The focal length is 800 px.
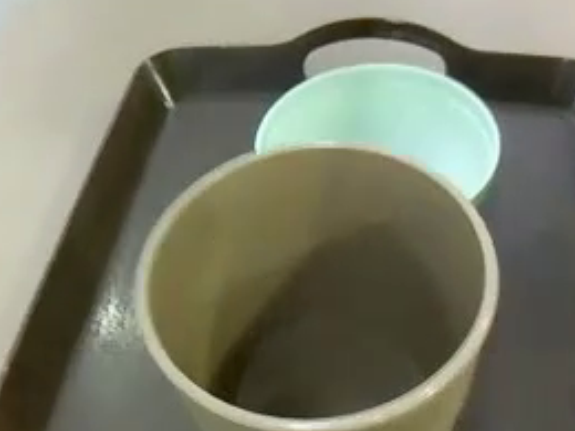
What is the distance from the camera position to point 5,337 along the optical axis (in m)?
0.396

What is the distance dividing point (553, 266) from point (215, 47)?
0.245m

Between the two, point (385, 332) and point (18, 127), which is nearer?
point (385, 332)

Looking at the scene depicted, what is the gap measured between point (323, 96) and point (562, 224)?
0.458 feet

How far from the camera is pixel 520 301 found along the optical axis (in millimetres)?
371

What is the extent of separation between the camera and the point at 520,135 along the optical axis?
0.446 m

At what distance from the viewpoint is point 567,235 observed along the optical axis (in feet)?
1.297

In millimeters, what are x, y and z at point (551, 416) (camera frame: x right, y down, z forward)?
(116, 85, 330)

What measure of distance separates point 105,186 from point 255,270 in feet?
0.690

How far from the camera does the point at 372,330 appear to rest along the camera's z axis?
283 millimetres

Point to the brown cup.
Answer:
(326, 348)

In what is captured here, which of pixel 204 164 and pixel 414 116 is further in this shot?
pixel 204 164

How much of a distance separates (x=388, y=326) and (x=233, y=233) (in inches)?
3.10

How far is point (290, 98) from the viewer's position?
404mm

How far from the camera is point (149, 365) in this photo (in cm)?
36.9

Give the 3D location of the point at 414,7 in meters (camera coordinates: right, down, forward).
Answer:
(0.089, -0.146, 0.546)

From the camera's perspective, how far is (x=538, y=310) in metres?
0.367

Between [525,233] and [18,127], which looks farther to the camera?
[18,127]
